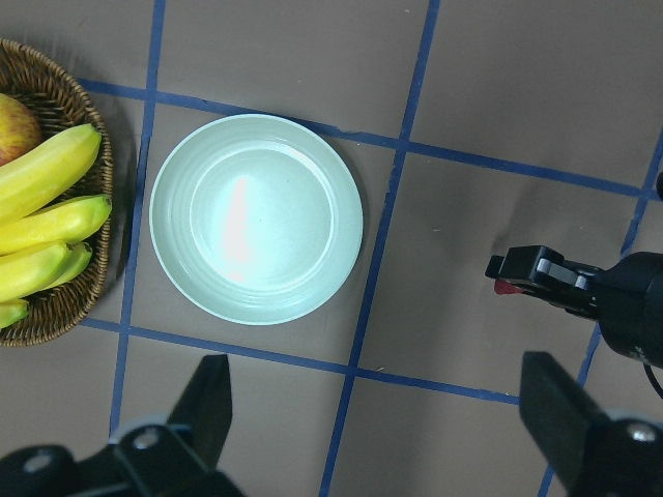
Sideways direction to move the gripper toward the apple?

left

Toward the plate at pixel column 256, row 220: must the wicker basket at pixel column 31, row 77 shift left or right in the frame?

right

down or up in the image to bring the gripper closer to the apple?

up

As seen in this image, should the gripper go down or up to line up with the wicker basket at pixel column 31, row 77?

up

